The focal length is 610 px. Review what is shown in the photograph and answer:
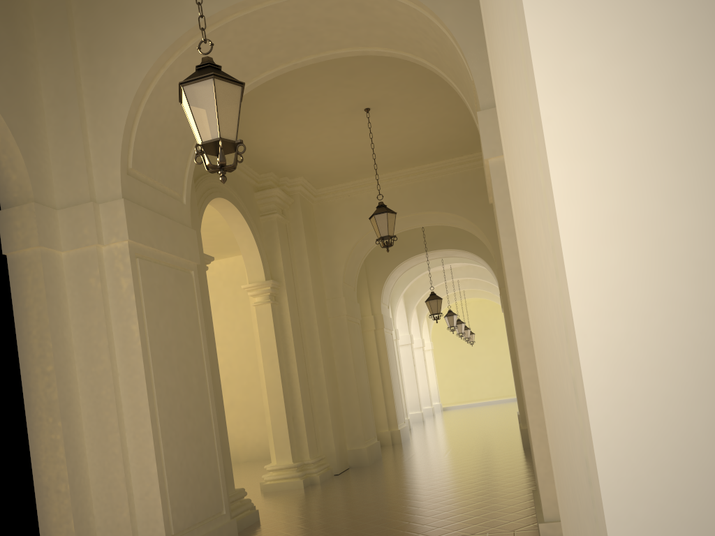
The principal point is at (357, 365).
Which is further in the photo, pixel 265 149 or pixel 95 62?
pixel 265 149

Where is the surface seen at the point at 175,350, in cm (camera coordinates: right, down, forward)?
(-201, -16, 675)

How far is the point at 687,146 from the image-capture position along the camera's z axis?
839 millimetres

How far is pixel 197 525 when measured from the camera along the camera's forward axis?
264 inches

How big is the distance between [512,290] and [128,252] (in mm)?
3785

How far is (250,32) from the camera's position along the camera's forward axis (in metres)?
6.38

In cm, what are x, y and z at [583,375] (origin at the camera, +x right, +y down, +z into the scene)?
(32, 1, 87)

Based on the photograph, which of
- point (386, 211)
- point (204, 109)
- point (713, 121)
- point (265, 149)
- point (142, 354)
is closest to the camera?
point (713, 121)

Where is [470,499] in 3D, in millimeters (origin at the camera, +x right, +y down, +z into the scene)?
(1601, 1901, 8682)

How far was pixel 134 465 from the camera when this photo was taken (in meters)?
6.13

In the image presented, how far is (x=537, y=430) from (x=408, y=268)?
49.2 ft

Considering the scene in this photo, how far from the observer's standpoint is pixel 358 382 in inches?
576

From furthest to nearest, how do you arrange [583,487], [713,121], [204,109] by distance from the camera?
[204,109] → [583,487] → [713,121]

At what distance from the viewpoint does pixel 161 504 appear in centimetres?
606

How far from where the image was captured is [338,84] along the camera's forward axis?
9687 millimetres

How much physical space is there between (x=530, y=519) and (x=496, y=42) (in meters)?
6.20

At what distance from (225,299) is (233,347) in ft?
5.27

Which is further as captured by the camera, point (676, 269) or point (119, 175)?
point (119, 175)

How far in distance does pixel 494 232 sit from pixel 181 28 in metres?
8.96

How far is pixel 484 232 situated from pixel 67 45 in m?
9.42

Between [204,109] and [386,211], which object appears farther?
[386,211]

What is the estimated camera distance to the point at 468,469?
11.5m

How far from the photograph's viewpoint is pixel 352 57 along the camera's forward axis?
8.96 meters
